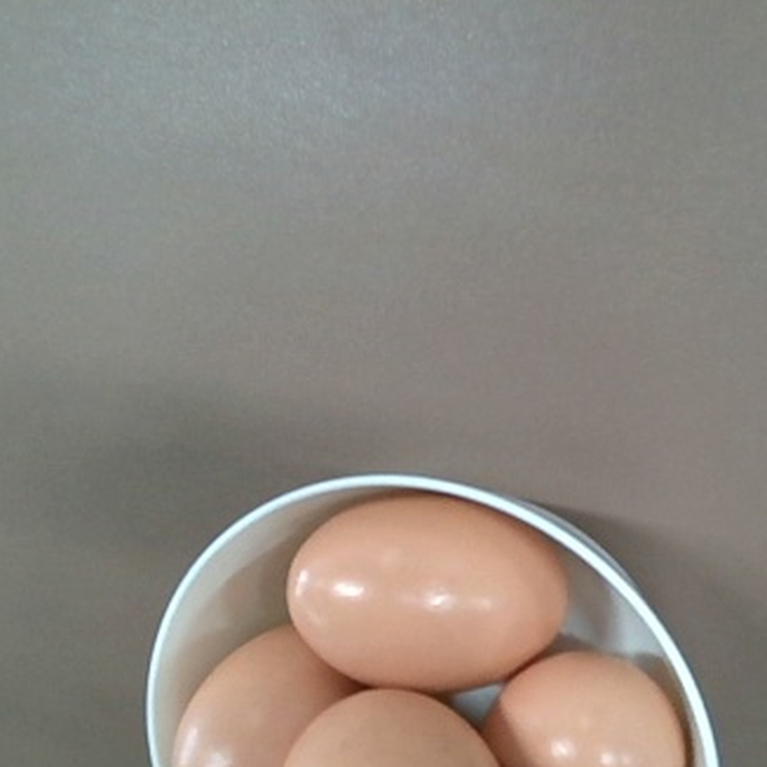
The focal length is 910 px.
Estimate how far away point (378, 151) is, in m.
0.204
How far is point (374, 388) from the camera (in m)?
0.215
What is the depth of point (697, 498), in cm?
19.8
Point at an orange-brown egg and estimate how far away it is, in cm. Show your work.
Pixel: (423, 592)
Opposite edges: (287, 592), (566, 592)
Apparent span = 566 - 287 = 279 px
Physical span ~ 5.7 cm
Distance = focal length * physical span / apparent span = 910 * 5.7 / 279 = 18.6 cm
